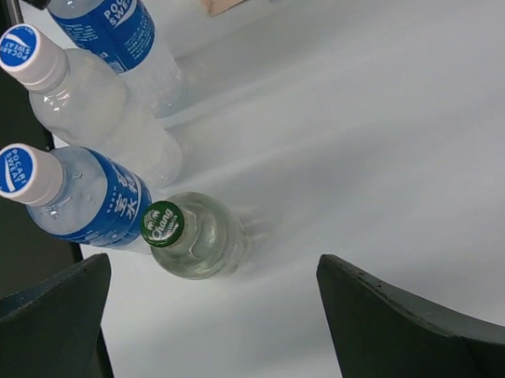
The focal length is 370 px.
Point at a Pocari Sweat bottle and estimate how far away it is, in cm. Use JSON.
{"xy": [86, 199], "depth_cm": 21.8}
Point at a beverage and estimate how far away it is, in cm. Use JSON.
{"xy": [79, 99], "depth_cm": 23.2}
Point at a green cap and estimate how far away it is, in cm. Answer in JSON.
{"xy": [162, 222], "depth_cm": 20.6}
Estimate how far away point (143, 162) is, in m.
0.324
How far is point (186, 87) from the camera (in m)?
0.403
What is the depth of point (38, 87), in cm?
21.4
